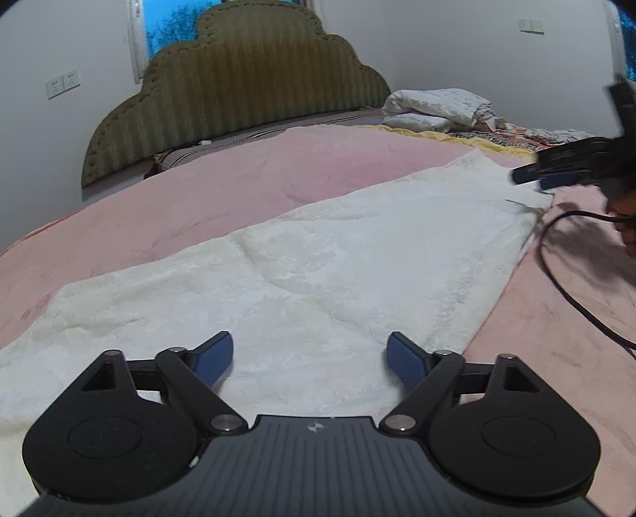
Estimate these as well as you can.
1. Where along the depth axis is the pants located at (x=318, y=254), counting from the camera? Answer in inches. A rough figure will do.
About 9 inches
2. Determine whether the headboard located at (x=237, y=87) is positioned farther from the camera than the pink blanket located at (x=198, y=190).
Yes
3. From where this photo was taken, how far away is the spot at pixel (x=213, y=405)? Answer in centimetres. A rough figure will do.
About 7 centimetres
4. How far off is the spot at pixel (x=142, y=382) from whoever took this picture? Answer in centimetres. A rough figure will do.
About 8 centimetres
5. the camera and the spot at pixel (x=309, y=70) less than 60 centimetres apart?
No
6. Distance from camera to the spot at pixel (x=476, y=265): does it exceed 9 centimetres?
Yes
